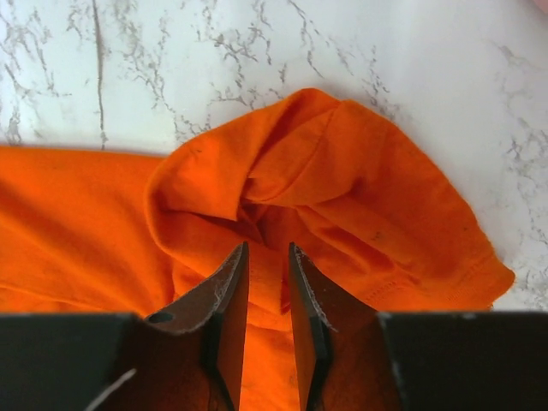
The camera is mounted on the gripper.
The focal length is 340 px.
> To move the marble near column 139, row 76 to the centre of the picture, should it be slid left or right?
(A) left
(B) right
B
> With the gripper at the image centre, which of its sides is less likely to bump the orange cloth near column 107, row 231, left or right?
(A) left
(B) right
B
> Would the part of the orange cloth near column 107, row 231 be in the half of this photo touching the neighbouring image if the neighbour went on the left?
(A) no
(B) yes
B
> When packing items in order from the camera's right side to its left side, would the gripper be packed after the marble near column 139, row 76?
(A) no
(B) yes
A
